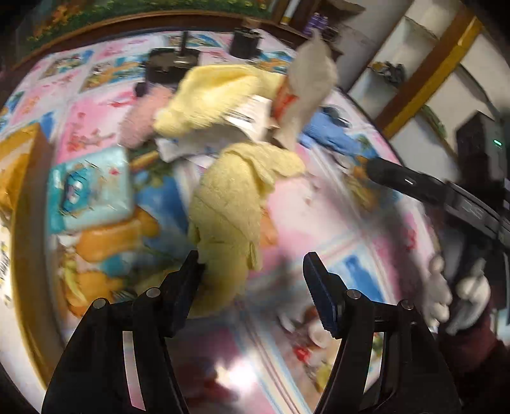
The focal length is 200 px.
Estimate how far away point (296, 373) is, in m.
0.11
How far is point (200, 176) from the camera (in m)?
0.16
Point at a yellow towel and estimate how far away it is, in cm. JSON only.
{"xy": [225, 213], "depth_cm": 9.8}
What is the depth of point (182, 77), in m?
0.15
